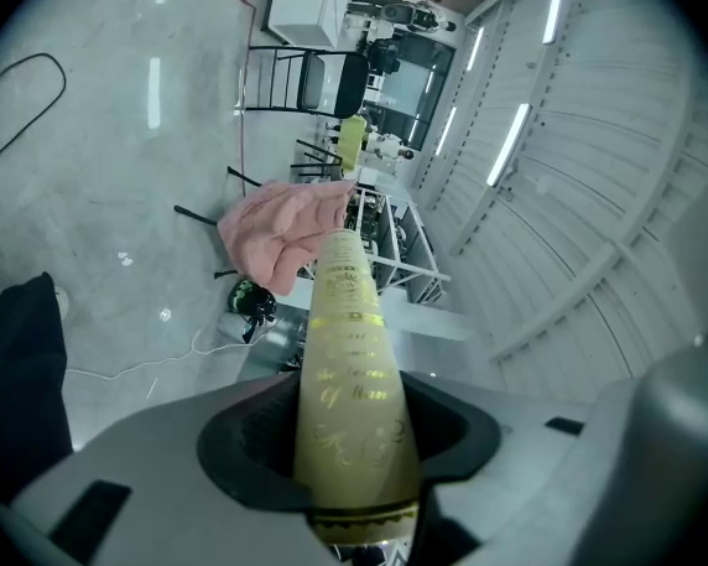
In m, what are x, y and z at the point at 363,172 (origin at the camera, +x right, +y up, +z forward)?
(0.293, 3.370, 5.212)

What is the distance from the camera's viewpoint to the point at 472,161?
3034mm

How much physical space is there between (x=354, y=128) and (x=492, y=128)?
8.458ft

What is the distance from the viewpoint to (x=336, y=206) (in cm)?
128.0

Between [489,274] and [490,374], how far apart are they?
53.81 inches

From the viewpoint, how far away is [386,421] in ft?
0.238

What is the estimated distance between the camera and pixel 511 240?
1.997 metres

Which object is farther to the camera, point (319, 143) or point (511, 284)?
point (319, 143)

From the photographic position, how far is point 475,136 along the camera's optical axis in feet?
9.457

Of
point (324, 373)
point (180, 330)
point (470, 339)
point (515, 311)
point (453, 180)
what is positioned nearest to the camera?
point (324, 373)

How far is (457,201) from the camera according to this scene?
11.503 ft

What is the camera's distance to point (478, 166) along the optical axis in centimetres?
282.4

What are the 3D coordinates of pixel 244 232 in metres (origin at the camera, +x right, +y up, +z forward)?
(-0.548, 0.254, 0.837)

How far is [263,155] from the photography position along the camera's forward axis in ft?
4.579

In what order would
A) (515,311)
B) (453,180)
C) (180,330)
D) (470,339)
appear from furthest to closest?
(453,180) → (470,339) → (515,311) → (180,330)

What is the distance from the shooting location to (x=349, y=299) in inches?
4.59

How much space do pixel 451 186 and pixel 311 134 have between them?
3.256 m

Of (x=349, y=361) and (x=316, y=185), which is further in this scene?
(x=316, y=185)

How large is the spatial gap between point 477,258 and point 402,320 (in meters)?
1.771

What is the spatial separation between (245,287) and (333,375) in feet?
5.696

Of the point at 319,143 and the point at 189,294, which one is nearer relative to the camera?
the point at 189,294

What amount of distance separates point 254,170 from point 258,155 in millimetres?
137

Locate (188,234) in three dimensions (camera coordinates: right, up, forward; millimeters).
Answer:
(-962, 280, 857)
